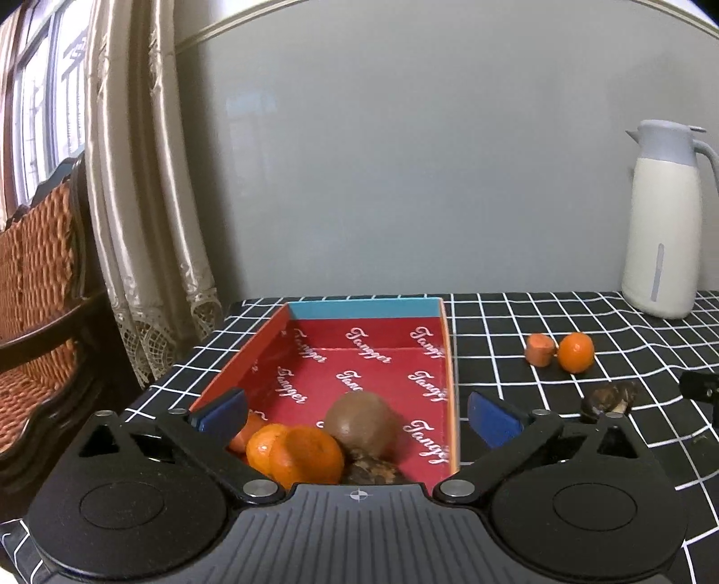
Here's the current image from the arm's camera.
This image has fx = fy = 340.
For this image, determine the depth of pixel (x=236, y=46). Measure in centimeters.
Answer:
43.8 cm
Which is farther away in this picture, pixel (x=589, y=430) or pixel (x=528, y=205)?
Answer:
pixel (x=528, y=205)
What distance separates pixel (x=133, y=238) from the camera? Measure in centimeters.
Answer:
47.1 cm
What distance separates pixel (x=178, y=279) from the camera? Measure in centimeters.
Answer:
57.9 cm
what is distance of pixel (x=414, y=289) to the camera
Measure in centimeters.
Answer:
53.6 cm
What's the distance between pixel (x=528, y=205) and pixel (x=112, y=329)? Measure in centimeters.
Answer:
80.7 cm
